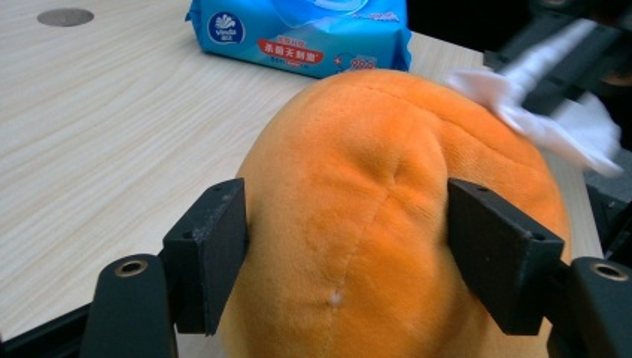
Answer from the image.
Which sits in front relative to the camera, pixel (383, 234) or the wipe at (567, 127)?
pixel (383, 234)
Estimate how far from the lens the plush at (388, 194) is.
87 millimeters
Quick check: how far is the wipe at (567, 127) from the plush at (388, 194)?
84 millimeters
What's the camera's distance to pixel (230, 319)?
95 millimeters
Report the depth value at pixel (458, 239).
86 millimeters
